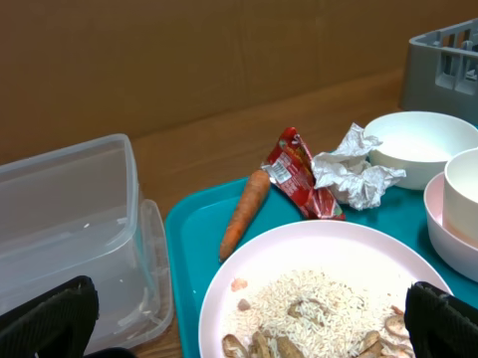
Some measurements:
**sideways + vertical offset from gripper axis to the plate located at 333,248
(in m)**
0.074 metres right and 0.113 metres down.

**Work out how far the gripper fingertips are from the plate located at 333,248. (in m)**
0.214 metres.

